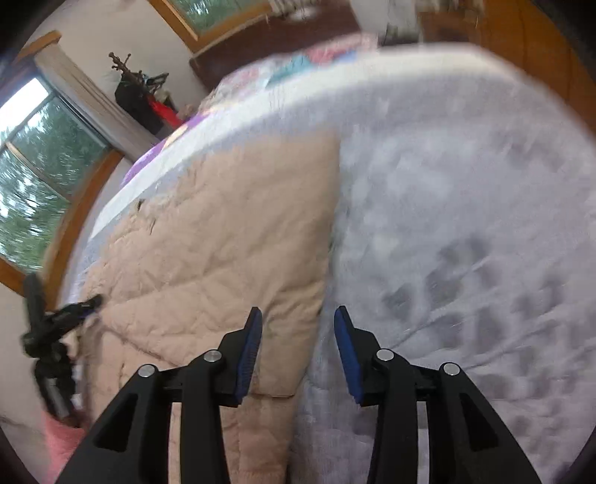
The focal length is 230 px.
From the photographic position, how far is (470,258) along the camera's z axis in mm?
115

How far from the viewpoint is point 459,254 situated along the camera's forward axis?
12.0 cm

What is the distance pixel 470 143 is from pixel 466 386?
200 mm

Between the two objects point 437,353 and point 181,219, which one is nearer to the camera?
point 437,353

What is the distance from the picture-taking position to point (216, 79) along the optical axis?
188.0cm

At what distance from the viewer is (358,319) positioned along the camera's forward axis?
5.23 inches

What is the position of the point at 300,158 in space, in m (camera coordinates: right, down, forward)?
(0.001, -0.076, 0.171)

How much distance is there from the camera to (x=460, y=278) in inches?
4.49

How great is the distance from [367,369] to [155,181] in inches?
21.33

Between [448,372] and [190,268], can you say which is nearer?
[448,372]

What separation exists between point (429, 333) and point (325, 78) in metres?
0.411

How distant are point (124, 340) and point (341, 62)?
608mm

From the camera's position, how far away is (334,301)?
0.477 feet

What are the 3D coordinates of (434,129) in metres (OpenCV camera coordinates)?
(0.132, -0.121, 0.169)

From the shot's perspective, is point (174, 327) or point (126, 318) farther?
point (126, 318)

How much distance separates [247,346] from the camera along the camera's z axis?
87 mm

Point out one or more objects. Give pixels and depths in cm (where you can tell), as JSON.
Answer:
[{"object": "grey quilted bedspread", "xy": [466, 242], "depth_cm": 12.0}, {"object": "window", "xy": [37, 179]}]

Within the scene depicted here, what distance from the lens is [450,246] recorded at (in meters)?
0.125
